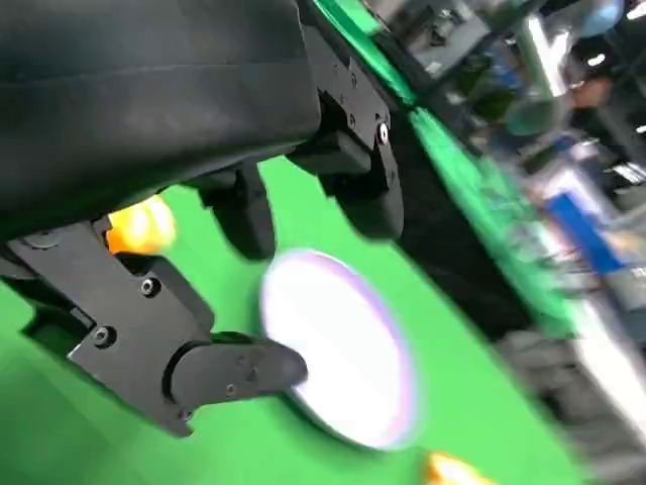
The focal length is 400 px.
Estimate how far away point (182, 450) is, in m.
0.23
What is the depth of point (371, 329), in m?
0.44
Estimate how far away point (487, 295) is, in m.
1.01
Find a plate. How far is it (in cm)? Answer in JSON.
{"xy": [338, 345], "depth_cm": 38.3}
